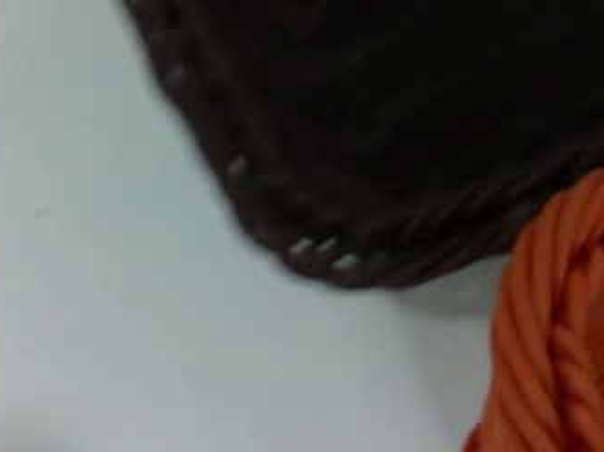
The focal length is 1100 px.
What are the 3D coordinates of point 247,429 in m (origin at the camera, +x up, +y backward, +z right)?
(-0.056, -0.311, -0.015)

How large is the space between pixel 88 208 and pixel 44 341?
4.0 cm

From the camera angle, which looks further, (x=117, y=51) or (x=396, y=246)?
(x=117, y=51)

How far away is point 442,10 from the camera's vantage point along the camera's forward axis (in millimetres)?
336

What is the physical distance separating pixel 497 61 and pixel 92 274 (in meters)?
0.14

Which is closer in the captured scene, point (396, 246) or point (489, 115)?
point (396, 246)

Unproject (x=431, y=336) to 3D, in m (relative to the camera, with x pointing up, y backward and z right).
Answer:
(-0.031, -0.316, 0.037)

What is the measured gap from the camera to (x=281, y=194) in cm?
24.7

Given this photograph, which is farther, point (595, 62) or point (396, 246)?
point (595, 62)

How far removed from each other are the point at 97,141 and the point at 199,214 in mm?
38

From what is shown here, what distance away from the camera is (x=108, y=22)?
13.33 inches

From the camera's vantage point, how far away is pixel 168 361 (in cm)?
31.6

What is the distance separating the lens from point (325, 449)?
31.0 cm

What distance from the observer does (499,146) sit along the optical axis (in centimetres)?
32.5

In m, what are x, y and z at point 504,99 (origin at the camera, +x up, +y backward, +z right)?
(0.038, -0.329, 0.061)

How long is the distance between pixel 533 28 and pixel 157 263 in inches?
5.28

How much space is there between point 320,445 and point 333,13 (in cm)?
12.8

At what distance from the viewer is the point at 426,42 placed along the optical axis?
33.3cm

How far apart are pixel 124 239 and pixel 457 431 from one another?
10.9 cm

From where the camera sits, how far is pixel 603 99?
32.8cm

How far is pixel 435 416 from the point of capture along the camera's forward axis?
0.31 m
